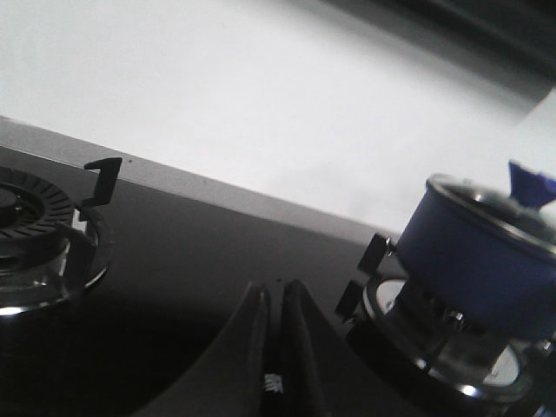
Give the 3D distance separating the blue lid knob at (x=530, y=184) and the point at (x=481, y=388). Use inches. 7.1 inches
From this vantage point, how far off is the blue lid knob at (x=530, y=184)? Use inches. 14.7 inches
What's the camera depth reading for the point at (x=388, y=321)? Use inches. 16.5 inches
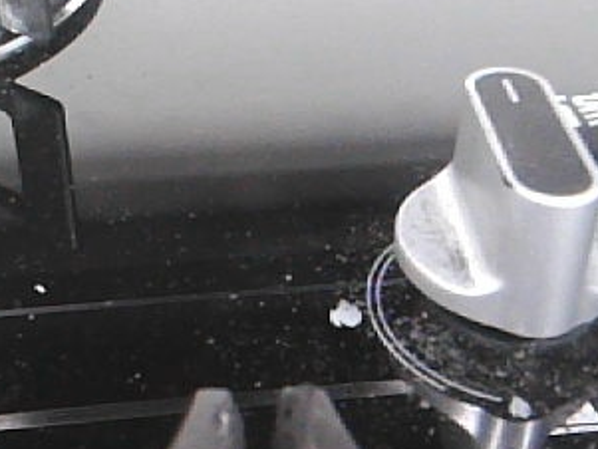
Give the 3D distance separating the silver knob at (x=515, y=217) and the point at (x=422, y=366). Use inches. 1.4 inches
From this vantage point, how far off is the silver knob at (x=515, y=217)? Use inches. 6.2 inches
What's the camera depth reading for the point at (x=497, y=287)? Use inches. 6.6 inches
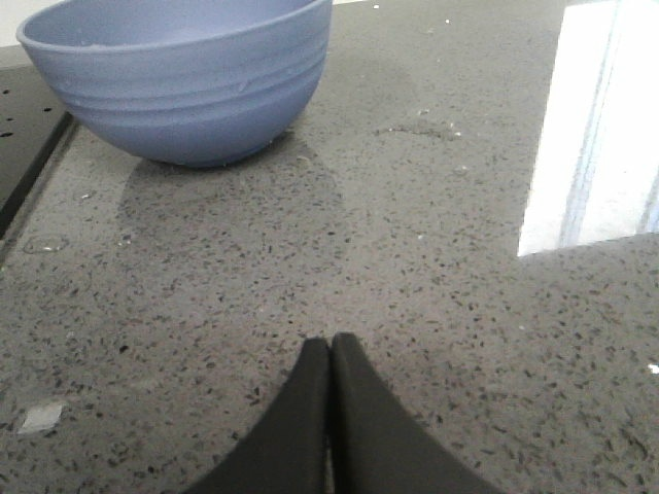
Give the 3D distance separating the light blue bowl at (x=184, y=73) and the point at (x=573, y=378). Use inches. 6.8 inches
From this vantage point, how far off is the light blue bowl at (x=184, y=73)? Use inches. 7.8 inches
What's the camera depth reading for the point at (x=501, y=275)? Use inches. 7.2 inches
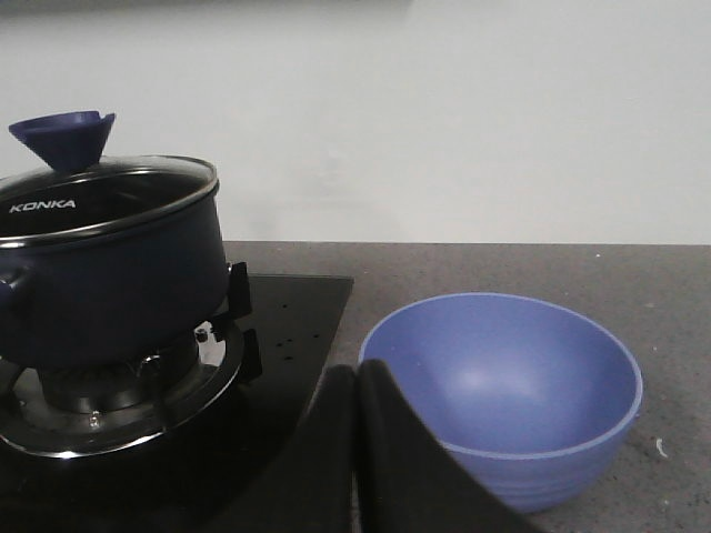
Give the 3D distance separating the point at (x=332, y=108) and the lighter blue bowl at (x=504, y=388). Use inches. 14.1 inches
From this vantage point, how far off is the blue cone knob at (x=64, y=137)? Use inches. 13.3 inches
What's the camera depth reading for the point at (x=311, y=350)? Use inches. 17.3 inches
